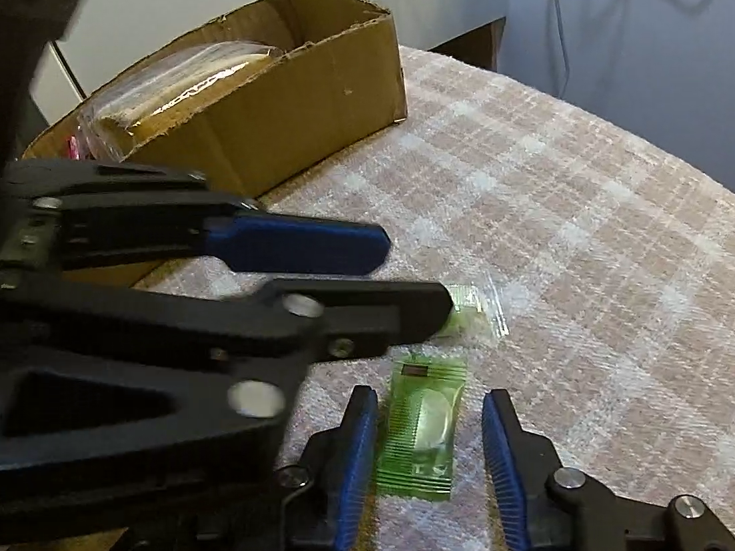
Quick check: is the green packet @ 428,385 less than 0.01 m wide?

Nope.

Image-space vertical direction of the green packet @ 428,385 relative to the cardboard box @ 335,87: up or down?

down

